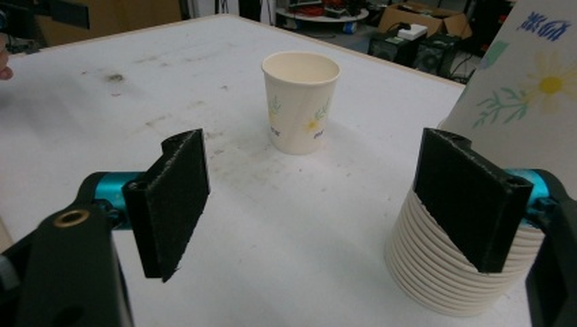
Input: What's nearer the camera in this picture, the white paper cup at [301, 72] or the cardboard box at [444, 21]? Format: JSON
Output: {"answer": "white paper cup"}
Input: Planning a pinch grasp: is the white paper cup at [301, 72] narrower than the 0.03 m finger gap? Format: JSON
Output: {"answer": false}
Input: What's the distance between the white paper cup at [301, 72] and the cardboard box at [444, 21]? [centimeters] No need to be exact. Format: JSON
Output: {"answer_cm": 248}
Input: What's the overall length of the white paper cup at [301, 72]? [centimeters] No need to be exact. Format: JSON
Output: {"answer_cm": 10}
